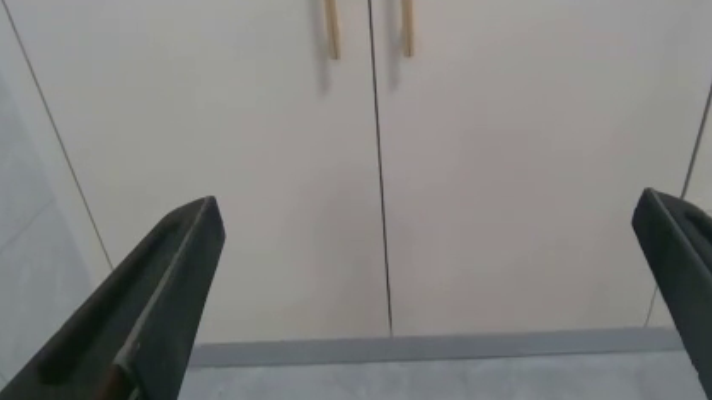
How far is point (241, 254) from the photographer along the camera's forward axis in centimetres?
81.0

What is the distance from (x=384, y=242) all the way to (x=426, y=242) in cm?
6.1

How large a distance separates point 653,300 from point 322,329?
1.711 ft

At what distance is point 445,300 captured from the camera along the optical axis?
0.844m

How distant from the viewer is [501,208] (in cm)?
75.1

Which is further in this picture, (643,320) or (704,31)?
(643,320)

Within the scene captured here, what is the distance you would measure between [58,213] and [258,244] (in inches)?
10.59

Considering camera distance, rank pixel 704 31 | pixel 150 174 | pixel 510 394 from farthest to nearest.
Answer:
1. pixel 510 394
2. pixel 150 174
3. pixel 704 31

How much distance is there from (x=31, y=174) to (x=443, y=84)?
20.74 inches

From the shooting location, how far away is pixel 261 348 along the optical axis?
3.127 feet

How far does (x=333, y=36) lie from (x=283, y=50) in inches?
2.57

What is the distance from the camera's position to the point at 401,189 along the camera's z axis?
2.436 ft

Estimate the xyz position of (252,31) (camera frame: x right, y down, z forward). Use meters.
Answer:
(-0.114, -0.188, 0.645)

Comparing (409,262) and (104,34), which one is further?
(409,262)

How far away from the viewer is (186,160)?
2.410ft

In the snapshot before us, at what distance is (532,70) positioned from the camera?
650mm

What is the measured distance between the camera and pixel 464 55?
0.646 metres

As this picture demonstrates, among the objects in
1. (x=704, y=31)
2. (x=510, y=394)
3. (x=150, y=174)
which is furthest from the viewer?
(x=510, y=394)

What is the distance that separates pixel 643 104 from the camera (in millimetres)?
663

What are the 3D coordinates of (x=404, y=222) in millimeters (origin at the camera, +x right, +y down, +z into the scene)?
(69, 32, 770)

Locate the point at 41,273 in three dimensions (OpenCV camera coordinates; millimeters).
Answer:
(-404, 96, 734)

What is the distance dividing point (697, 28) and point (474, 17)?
10.06 inches

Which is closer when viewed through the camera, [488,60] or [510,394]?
[488,60]
